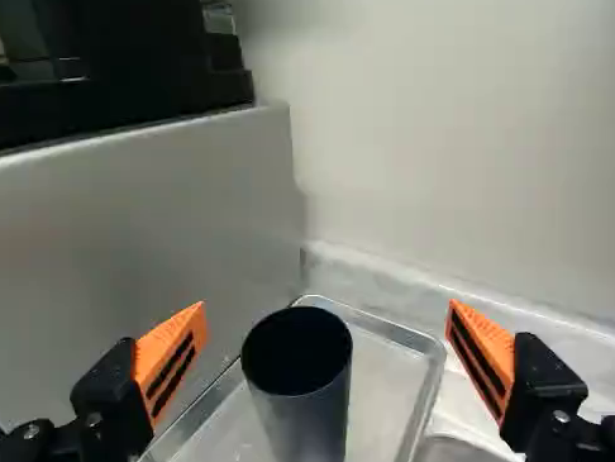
Operator: How far are the spot at pixel [473, 346] and the spot at pixel [5, 134] from each other (cm)? Just the number.
Robot: 29.3
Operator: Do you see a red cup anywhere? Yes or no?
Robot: no
Operator: Find any tray. Give the pixel, then the depth in cm. Don't guess: give NOT_FOUND if it isn't shown.
Robot: [395, 424], 33.4cm
Operator: In this picture, how far from the camera is the spot at pixel [377, 246] (cm)? Just the number.
Robot: 46.3
Operator: How far does the camera sit from the dark cup (cm)? Just the number. Don't guess: give NOT_FOUND if it isn't shown.
Robot: 20.6
